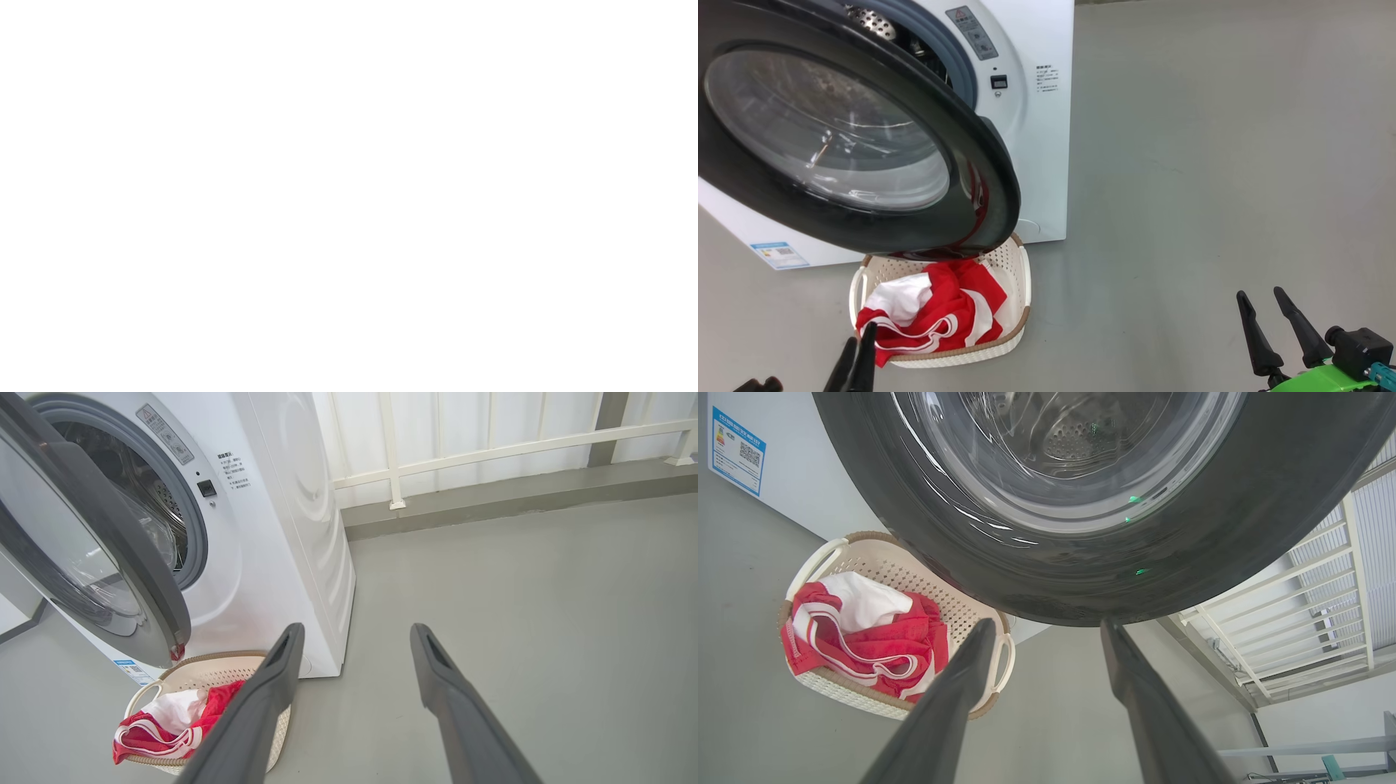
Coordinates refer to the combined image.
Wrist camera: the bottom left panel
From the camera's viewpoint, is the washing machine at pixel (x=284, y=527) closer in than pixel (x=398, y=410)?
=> Yes.
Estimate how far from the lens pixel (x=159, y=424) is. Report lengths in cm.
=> 36.5
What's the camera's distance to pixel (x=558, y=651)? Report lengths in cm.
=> 56.2
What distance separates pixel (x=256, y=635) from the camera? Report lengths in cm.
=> 58.0
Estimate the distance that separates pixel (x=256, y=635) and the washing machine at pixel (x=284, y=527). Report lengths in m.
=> 0.268
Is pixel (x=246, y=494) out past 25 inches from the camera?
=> No.
